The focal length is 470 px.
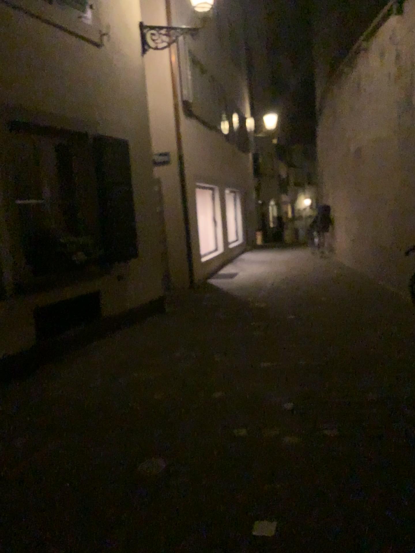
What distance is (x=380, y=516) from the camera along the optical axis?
7.34 ft

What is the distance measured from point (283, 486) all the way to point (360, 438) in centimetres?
69

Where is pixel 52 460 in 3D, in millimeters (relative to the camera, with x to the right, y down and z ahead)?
(-972, 1193, 2939)

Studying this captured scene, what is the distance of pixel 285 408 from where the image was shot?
11.4 ft

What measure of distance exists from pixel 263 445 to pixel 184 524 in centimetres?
84

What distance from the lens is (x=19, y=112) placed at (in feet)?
15.1

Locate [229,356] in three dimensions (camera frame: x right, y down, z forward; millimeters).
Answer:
(231, 882, 4793)

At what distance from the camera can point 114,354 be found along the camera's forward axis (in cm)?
494

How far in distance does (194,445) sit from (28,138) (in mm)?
3410

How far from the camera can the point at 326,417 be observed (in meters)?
3.25

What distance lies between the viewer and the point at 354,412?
328cm

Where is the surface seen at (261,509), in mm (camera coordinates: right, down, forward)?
(274, 1196, 2334)

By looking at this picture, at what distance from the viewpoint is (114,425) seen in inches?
133

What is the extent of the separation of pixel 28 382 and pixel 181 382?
139cm

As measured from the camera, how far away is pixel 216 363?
462 centimetres

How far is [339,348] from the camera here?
4.68 meters
